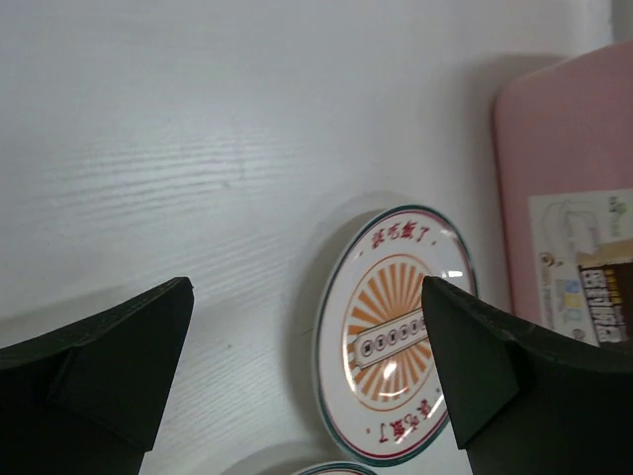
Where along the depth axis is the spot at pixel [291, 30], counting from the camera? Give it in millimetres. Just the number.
215

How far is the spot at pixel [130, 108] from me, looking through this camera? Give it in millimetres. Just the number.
165

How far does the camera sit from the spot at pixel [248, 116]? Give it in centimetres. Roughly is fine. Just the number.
20

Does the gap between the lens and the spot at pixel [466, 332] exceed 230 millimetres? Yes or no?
No.

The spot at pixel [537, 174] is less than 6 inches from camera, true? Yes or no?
No.

